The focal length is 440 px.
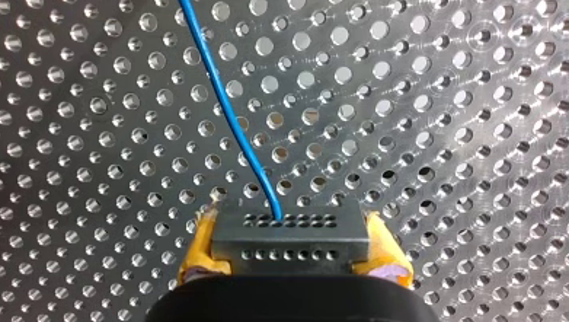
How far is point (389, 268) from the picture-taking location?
11.1 centimetres

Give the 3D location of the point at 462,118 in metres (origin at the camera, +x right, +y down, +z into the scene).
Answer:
(0.095, -0.022, 0.236)

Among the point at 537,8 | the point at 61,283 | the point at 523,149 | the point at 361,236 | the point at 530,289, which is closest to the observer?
the point at 361,236

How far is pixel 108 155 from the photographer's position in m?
0.261

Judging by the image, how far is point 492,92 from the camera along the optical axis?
0.230 meters

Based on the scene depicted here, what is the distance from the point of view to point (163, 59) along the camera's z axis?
242mm

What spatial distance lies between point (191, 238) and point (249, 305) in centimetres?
20.2

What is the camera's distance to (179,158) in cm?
25.7

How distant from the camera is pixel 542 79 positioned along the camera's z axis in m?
0.226

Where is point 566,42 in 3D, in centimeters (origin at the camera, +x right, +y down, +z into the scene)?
(14.0, -5.9, 22.0)

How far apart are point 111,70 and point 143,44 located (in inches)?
0.96

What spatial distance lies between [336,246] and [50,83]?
0.212 meters

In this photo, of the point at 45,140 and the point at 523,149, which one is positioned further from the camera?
the point at 45,140

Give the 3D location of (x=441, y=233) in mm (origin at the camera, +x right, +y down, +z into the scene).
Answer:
(92, 43, 256)

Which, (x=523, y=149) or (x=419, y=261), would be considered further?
(x=419, y=261)

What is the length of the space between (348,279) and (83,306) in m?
0.274

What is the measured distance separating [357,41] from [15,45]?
0.190 meters

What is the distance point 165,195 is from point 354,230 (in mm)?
175

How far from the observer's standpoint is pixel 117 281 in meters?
0.287

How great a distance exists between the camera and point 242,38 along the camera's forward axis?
234 millimetres

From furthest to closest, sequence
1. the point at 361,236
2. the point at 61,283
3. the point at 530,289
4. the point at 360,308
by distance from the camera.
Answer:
the point at 61,283 > the point at 530,289 > the point at 361,236 > the point at 360,308

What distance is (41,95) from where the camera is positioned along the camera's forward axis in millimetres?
255
